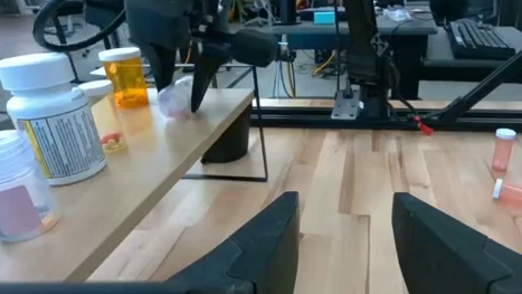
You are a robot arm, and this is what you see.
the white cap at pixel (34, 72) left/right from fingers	201 millimetres left
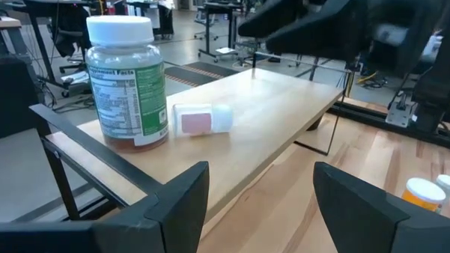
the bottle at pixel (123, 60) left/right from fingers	103 millimetres left
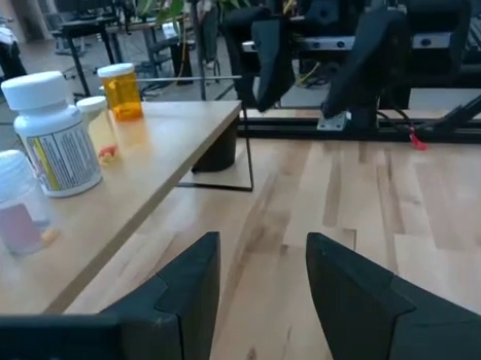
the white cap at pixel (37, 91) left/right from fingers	152 millimetres left
